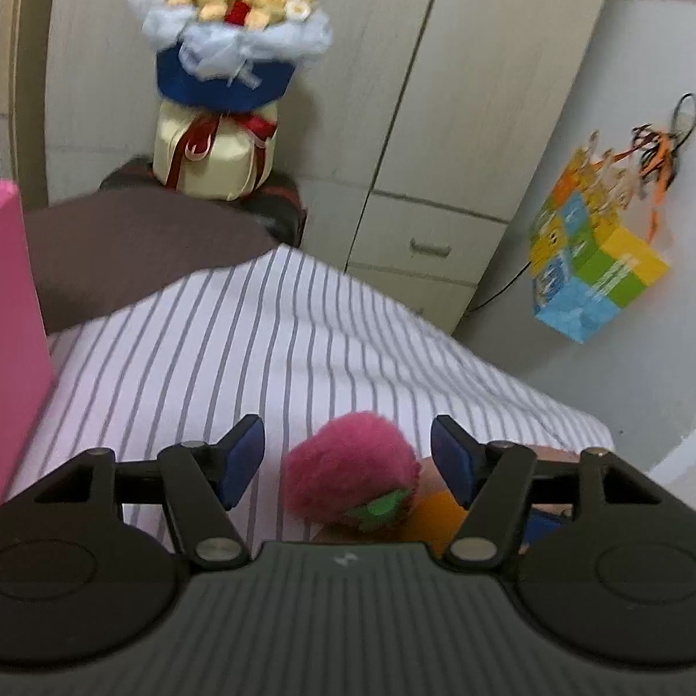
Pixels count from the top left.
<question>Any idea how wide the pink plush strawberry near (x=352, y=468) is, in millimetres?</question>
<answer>56 millimetres</answer>
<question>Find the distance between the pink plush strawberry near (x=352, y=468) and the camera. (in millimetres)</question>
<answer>154 millimetres</answer>
